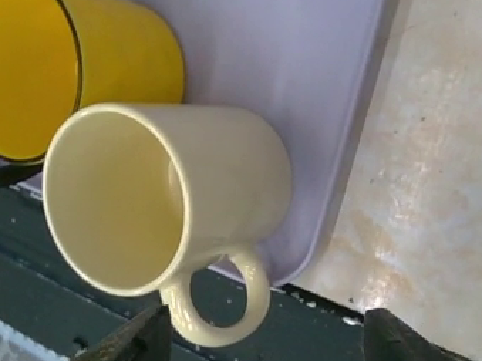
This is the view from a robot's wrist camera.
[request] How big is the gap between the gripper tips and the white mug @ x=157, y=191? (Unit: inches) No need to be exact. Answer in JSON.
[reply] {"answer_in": 6}
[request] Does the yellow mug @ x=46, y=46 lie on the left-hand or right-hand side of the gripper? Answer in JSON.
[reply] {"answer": "left"}
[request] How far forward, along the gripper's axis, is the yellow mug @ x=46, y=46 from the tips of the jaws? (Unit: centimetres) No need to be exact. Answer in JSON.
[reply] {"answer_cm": 18}
